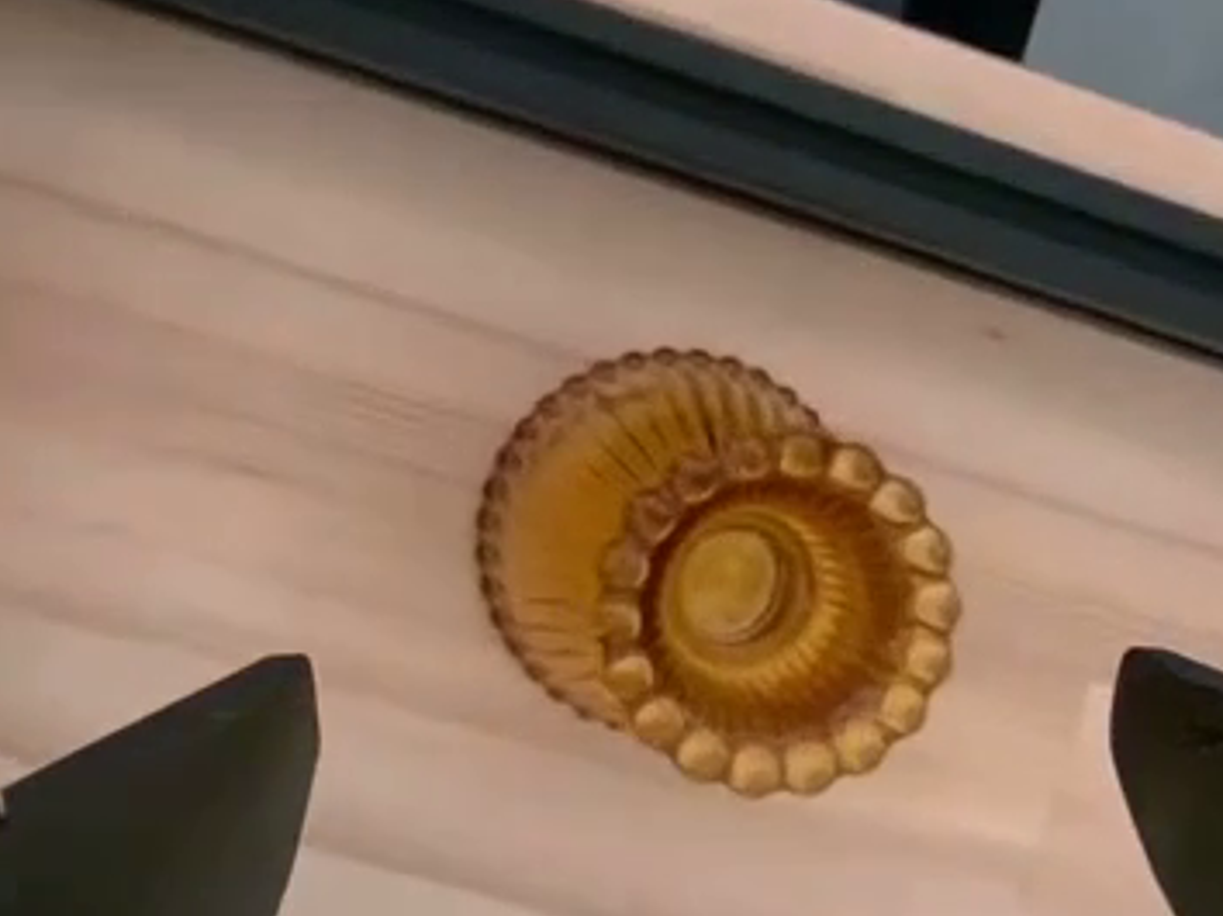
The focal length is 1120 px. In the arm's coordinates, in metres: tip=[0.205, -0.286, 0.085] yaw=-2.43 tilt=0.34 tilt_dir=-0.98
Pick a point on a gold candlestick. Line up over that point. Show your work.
Gold candlestick: at (713, 554)
Going straight down, the gripper lands at: (710, 679)
Offset right in the image ≈ 0.001 m
Offset up in the image ≈ 0.012 m
Image right, in the arm's axes = (cos(yaw), sin(yaw)) = (cos(-2.43), sin(-2.43)) = (-0.757, -0.653)
Image up, in the arm's axes = (-sin(yaw), cos(yaw)) = (0.653, -0.757)
Move = offset right × image right + offset up × image up = 0.001 × (-0.757, -0.653) + 0.012 × (0.653, -0.757) = (0.007, -0.010) m
Goal = tip + move = (0.205, -0.286) + (0.007, -0.010) = (0.212, -0.296) m
Length of the move = √(0.007² + (-0.010)²) = 0.012 m
Lined up to begin with (within 0.02 m)? 0.012 < 0.02, so yes
